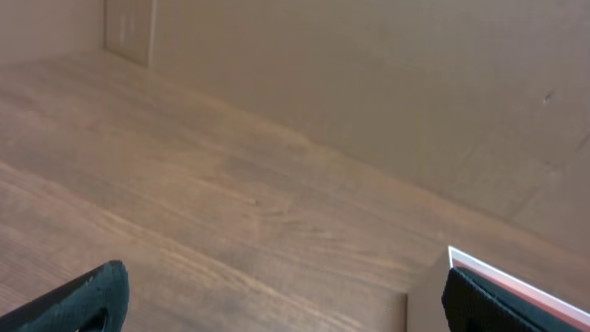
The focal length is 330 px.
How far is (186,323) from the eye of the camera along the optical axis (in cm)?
29.1

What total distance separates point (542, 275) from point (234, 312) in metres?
0.53

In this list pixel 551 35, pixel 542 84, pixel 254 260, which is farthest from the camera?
pixel 542 84

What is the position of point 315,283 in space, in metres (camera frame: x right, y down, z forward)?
(0.024, 0.137, 0.378)

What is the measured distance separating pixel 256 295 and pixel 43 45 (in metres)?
0.58

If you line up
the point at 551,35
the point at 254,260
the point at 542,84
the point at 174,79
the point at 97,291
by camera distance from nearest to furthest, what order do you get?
the point at 97,291 → the point at 254,260 → the point at 551,35 → the point at 542,84 → the point at 174,79

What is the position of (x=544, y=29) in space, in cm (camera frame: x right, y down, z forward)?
(37.9, -20.8, 49.3)

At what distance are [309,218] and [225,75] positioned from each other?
13.89 inches

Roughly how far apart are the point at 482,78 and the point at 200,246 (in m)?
0.52

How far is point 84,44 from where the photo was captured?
63.6cm

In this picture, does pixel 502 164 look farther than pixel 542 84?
Yes

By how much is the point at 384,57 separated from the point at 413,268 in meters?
0.35

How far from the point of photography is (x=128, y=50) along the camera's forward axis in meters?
0.67

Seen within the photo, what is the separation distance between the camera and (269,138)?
2.020 feet

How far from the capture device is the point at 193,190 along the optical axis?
43.1cm

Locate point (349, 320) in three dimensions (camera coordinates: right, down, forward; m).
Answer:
(0.060, 0.168, 0.353)

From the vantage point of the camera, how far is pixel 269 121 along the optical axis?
669 mm

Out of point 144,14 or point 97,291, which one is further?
point 144,14

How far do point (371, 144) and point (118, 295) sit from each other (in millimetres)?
597

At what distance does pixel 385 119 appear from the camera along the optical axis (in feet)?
2.02

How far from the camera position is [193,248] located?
1.175 feet

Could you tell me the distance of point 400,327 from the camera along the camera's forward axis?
36.8 cm
